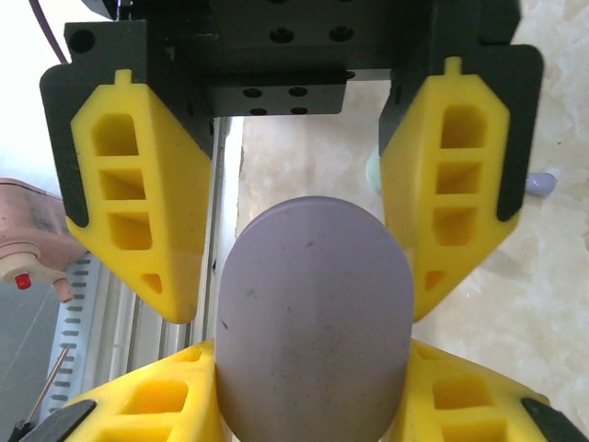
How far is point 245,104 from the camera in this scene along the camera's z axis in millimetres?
129

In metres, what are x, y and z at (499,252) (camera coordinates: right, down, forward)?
(0.149, 0.020, 0.262)

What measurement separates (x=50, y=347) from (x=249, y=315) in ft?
1.16

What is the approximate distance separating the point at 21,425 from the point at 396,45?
40.1 centimetres

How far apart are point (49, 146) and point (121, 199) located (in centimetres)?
39.0

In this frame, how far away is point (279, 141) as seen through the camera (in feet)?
1.08

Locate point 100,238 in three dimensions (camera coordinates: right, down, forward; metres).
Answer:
(-0.049, 0.004, 0.090)

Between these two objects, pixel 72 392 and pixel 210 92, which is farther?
pixel 72 392

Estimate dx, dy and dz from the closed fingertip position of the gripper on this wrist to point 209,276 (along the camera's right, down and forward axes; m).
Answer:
(-0.075, 0.010, 0.220)

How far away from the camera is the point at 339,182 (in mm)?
306

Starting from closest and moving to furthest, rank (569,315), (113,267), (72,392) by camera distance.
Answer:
(113,267), (569,315), (72,392)

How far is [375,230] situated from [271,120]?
0.29 meters

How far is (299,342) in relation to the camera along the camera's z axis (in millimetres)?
71

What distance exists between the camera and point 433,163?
84 millimetres

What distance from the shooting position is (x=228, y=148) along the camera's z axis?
1.126ft

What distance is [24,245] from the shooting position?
284mm

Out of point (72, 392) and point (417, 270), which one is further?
point (72, 392)

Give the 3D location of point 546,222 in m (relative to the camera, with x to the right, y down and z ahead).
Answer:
(0.182, -0.002, 0.259)

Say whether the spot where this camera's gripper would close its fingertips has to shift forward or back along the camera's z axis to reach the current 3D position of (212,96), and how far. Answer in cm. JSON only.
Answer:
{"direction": "forward", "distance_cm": 2.8}

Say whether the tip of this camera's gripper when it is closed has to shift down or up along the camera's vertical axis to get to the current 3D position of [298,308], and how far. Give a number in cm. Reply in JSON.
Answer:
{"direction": "up", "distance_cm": 1.9}

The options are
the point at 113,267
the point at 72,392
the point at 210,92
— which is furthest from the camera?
the point at 72,392

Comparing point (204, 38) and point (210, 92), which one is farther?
point (210, 92)

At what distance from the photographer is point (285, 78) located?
11.9cm

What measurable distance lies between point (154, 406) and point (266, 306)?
1.07 inches

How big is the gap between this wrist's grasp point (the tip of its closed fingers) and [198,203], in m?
0.05

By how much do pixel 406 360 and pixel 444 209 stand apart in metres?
0.04

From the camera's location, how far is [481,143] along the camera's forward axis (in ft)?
0.28
